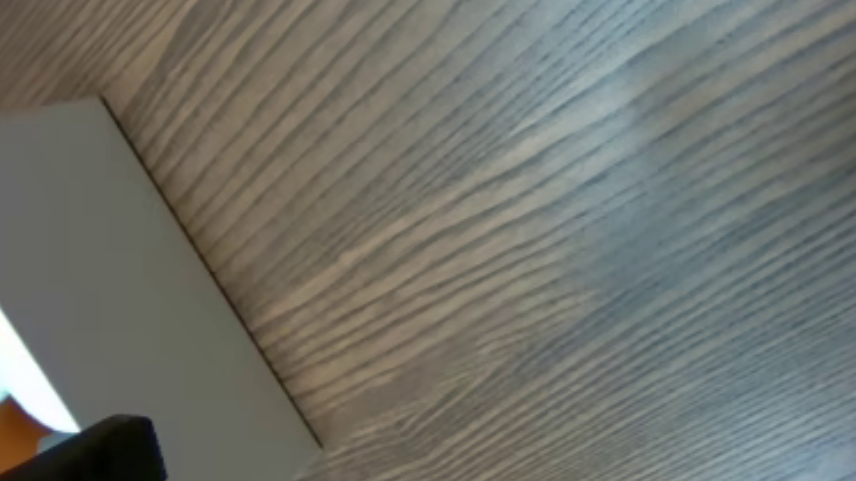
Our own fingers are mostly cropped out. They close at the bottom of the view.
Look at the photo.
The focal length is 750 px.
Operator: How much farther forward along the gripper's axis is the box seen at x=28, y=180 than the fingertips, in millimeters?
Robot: 182 mm.
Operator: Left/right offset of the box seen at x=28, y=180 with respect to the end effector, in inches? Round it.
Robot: Left 7 in.
